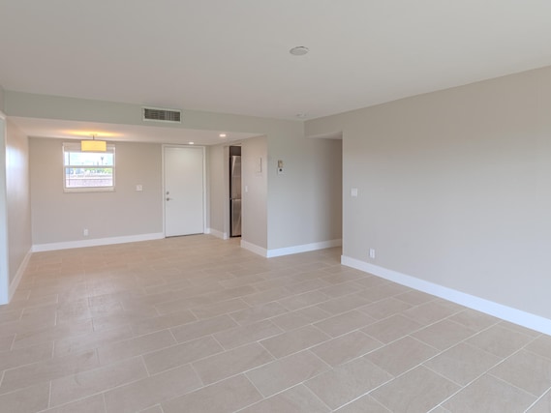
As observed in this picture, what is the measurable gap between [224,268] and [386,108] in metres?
3.30

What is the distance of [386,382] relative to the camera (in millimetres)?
2320

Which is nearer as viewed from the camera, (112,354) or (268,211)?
(112,354)

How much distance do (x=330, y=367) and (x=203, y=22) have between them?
2.59 metres

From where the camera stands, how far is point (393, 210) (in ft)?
14.7

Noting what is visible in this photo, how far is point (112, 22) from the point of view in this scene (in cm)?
207

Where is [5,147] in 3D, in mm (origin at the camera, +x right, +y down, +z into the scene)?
(-3026, -661, 3550)

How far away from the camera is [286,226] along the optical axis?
5953 mm

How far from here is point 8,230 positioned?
146 inches

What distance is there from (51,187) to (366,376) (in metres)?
6.40

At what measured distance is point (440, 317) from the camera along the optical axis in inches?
133

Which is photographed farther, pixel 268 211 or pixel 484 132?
pixel 268 211

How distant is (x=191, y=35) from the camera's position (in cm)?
228

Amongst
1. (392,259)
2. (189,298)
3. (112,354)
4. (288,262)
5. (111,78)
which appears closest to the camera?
(112,354)

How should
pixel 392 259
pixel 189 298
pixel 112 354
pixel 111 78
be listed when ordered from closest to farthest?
pixel 112 354, pixel 111 78, pixel 189 298, pixel 392 259

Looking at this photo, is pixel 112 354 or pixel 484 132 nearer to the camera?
pixel 112 354

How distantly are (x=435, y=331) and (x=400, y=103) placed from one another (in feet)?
9.07

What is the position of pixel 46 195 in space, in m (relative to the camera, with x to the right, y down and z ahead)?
(-4.37, -0.20, 6.09)

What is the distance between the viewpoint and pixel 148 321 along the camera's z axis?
3214 millimetres

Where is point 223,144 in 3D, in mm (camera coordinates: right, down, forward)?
(-1177, -1389, 7293)

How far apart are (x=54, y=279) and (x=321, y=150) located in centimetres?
484

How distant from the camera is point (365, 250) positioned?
492cm

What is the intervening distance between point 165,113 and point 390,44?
10.4ft
